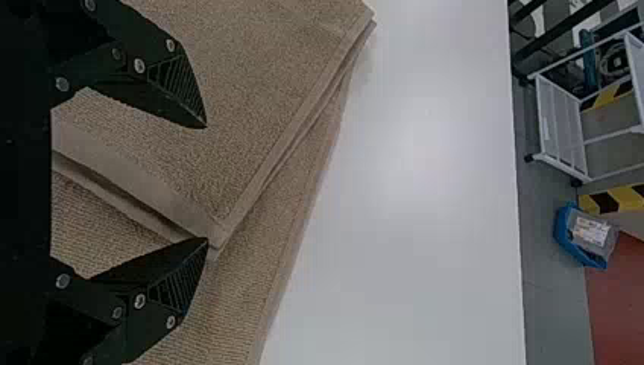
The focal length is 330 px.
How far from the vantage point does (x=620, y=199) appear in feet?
5.498

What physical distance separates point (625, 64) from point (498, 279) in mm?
2342

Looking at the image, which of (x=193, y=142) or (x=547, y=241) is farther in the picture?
(x=547, y=241)

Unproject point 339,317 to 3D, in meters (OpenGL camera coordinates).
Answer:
(0.009, -0.103, -0.248)

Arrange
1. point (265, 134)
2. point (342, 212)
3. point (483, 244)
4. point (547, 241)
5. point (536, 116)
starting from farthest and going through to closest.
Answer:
point (536, 116)
point (547, 241)
point (483, 244)
point (342, 212)
point (265, 134)

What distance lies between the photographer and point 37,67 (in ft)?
0.311

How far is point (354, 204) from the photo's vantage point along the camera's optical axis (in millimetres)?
282

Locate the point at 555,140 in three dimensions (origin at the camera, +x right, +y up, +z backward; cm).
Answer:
(123.1, 21.8, -176.4)

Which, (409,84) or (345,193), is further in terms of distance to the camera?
(409,84)

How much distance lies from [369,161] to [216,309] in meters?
0.174

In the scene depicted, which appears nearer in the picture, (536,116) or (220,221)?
(220,221)

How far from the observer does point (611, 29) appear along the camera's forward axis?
2020 millimetres

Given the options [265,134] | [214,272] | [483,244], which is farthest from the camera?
[483,244]

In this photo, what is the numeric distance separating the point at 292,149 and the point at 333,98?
0.212 ft

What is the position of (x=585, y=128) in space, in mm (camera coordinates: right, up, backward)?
(1531, 311, -1933)

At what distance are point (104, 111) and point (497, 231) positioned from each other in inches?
14.23

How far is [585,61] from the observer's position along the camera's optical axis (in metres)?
2.071

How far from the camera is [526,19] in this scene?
2.110m

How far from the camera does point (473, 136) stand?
1.219 ft

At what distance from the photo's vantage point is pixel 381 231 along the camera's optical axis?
285mm

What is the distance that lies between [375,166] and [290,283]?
0.422ft

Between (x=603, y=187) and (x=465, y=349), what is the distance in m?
1.976

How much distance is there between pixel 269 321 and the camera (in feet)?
0.727
